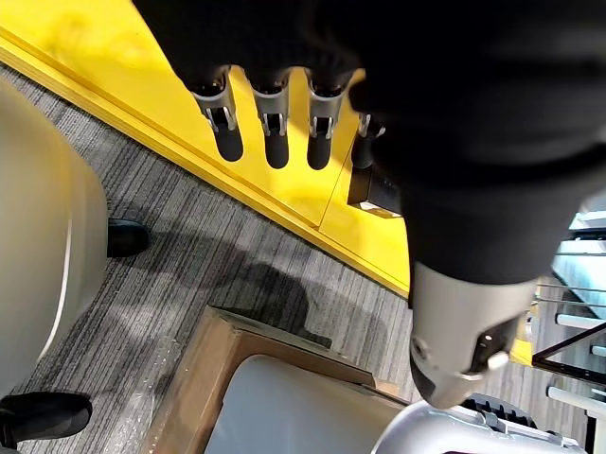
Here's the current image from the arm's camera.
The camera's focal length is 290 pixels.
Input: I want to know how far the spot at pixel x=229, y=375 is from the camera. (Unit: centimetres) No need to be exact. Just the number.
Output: 43
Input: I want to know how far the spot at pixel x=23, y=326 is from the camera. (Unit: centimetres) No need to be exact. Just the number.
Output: 16
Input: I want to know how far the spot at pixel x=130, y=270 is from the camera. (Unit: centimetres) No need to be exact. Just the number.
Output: 47
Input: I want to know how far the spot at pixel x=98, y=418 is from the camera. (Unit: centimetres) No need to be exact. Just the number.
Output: 44
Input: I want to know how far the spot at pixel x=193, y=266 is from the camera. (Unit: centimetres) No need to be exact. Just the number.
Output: 52
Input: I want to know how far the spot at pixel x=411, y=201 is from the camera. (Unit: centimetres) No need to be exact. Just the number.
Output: 6
